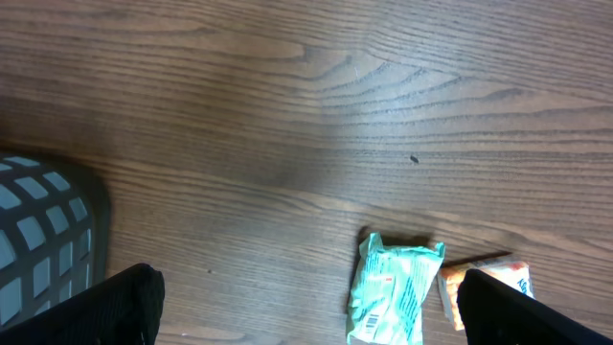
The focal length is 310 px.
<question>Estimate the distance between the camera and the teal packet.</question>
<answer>approximately 27.0 cm</answer>
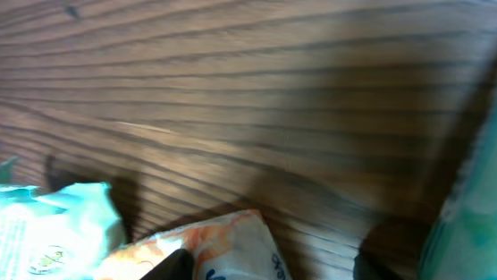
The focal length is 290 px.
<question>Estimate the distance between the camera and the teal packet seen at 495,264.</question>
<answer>approximately 6.2 cm</answer>
